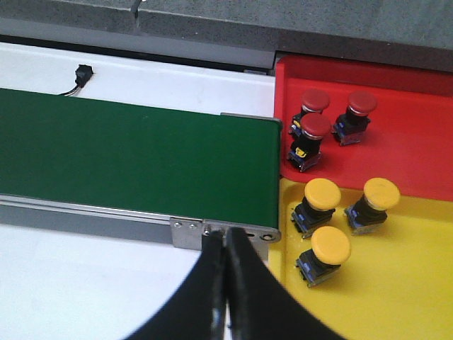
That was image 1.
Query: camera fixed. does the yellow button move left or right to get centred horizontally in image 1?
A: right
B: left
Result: B
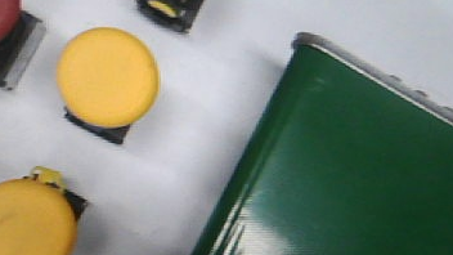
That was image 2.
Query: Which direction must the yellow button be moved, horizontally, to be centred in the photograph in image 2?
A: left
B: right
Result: B
